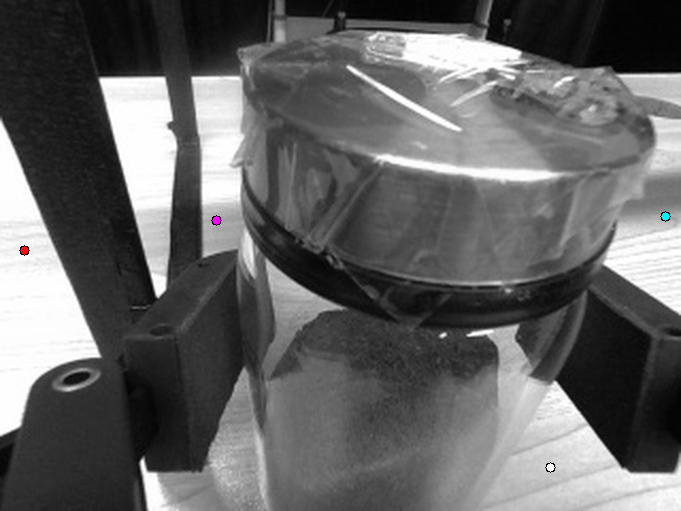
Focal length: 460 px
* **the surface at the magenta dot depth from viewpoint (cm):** 16.4
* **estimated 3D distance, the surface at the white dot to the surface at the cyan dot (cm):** 13.9
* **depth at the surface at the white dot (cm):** 10.3
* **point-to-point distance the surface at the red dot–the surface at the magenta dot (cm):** 6.0
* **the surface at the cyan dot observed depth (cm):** 19.0
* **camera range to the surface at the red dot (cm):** 14.5
